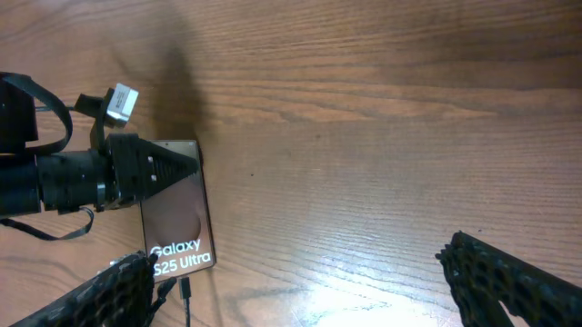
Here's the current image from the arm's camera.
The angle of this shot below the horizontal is 65 deg.
